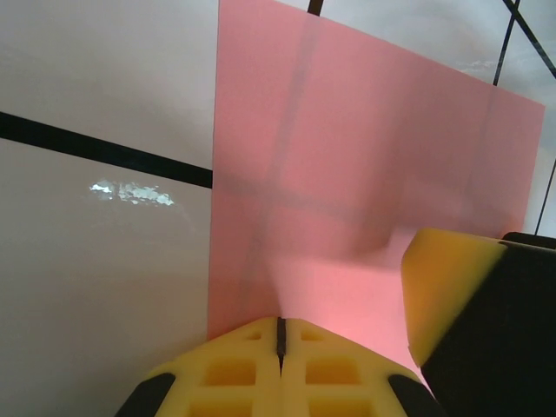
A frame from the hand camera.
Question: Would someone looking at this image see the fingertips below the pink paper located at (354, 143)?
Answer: yes

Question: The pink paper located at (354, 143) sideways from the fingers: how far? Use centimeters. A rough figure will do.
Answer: right 2 cm

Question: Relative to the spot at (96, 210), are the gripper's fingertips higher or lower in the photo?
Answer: lower

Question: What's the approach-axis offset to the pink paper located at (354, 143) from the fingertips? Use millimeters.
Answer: approximately 31 mm

